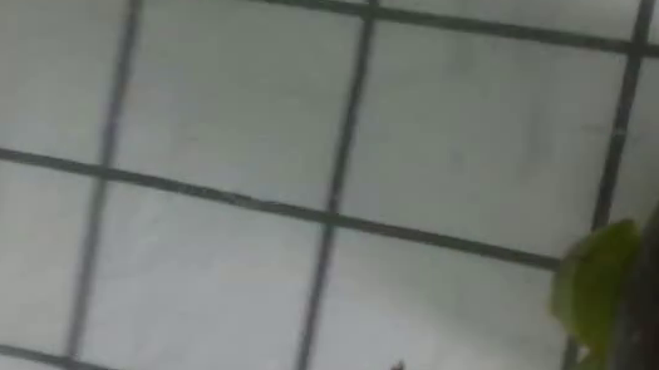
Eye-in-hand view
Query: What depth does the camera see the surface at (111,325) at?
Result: Roughly 24.5 cm.
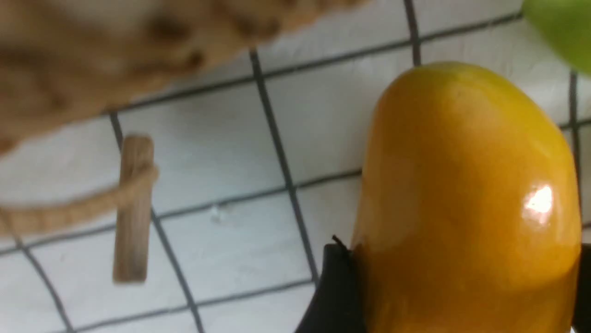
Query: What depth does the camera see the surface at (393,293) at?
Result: Roughly 8.5 cm.
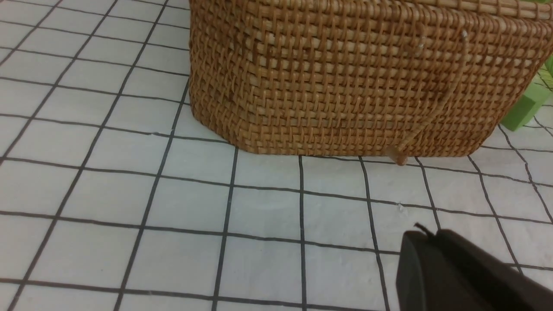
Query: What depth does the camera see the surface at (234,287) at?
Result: Roughly 21.7 cm.
